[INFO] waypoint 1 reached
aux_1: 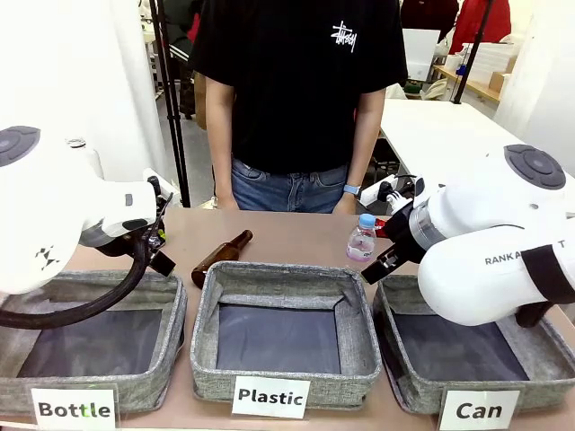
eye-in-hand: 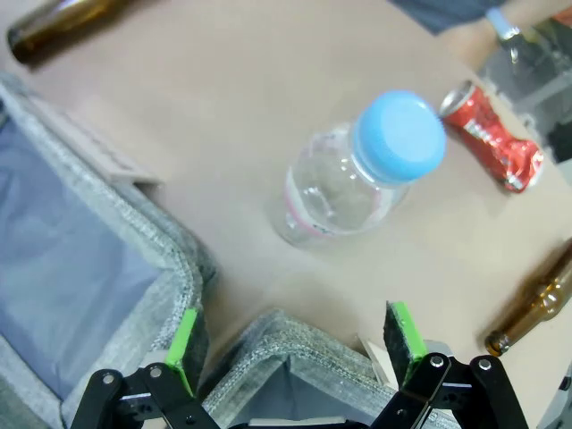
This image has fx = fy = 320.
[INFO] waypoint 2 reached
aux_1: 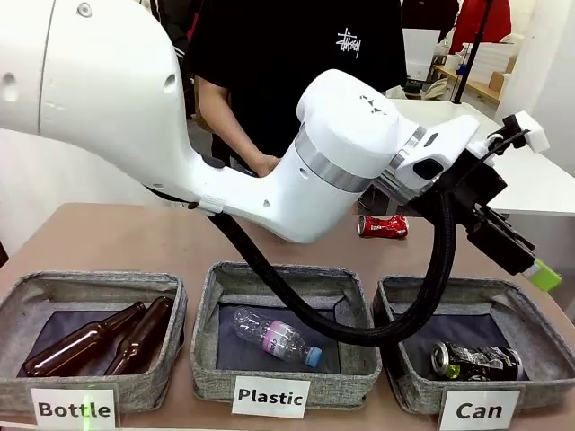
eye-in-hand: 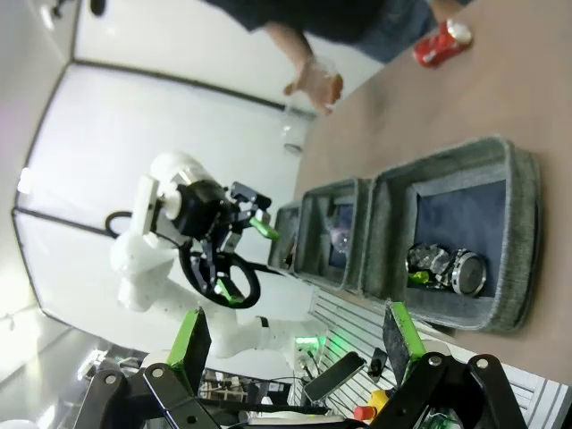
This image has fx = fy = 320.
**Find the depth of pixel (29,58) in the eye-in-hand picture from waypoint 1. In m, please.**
0.247 meters

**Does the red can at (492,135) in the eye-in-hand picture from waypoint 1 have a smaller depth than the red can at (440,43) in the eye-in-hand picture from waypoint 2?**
Yes

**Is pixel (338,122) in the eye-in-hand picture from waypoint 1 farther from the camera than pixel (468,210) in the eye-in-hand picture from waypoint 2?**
No

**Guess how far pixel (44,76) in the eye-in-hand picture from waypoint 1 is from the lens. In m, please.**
0.248 meters

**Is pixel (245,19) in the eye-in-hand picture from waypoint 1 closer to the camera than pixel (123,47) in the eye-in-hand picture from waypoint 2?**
Yes

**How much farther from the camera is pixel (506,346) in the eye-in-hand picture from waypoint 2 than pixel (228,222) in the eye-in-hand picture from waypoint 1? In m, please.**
0.055 meters

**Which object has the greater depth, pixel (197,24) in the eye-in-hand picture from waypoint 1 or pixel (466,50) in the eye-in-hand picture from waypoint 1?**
Pixel (466,50) in the eye-in-hand picture from waypoint 1

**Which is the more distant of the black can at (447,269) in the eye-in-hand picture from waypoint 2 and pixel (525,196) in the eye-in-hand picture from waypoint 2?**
The black can at (447,269) in the eye-in-hand picture from waypoint 2

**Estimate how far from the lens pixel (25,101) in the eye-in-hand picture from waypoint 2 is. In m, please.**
1.362 meters

